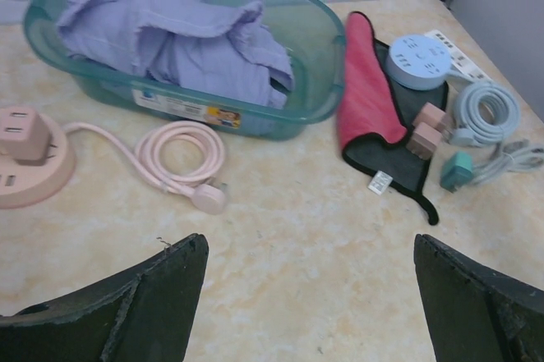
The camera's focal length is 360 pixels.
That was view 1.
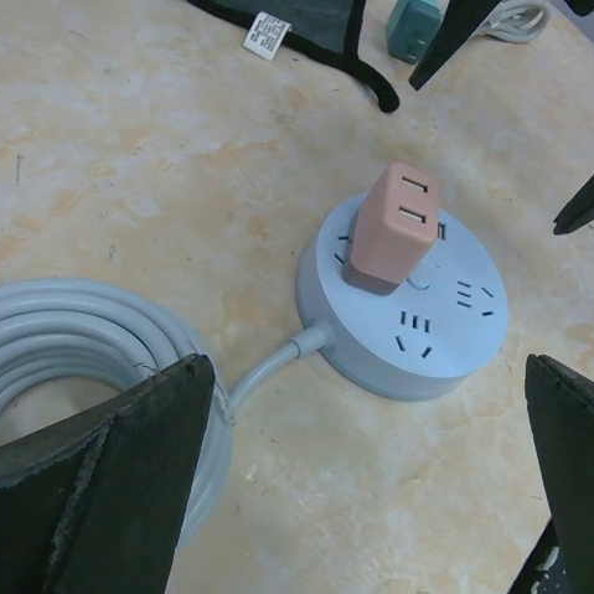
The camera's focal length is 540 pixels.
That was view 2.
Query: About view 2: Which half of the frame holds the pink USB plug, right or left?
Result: Right
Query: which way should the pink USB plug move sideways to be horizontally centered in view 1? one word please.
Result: Right
